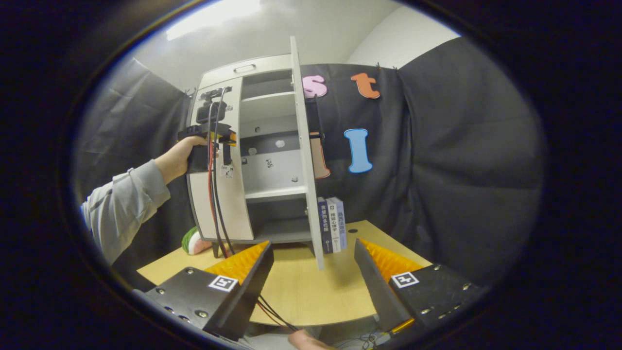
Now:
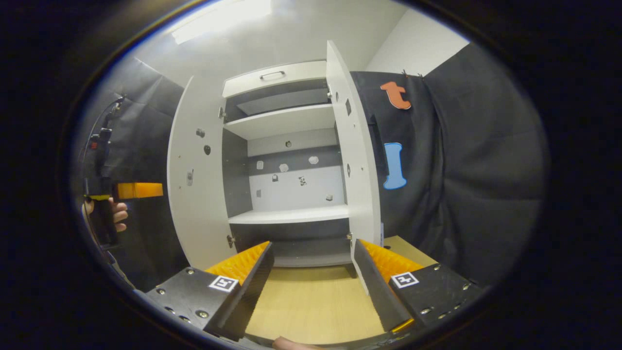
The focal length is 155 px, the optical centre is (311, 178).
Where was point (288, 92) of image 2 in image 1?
[258, 82]
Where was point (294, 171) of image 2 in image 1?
[262, 154]
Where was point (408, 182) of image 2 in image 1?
[374, 167]
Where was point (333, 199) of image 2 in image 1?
[298, 180]
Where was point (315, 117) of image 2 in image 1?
[281, 105]
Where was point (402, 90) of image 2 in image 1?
[373, 81]
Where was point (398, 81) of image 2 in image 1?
[370, 73]
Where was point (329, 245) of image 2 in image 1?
[293, 225]
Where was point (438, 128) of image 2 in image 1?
[407, 116]
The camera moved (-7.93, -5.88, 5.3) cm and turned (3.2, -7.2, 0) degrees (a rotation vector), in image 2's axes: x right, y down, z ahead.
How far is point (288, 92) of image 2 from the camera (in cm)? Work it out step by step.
Same point in image 1: (258, 82)
Lens distortion: too large to triangulate
Depth by eye ≈ 60.8 cm
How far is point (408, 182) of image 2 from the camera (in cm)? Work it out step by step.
Same point in image 1: (374, 167)
Lens distortion: too large to triangulate
Depth by eye ≈ 80.7 cm
